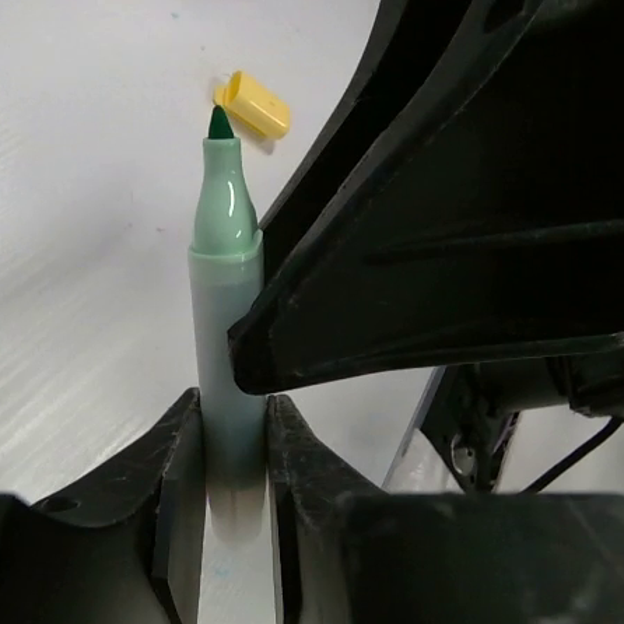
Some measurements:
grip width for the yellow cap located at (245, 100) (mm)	22
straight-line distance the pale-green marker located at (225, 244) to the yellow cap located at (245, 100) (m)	0.22
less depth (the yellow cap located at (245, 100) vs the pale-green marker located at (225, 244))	pale-green marker
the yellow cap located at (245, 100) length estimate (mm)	41
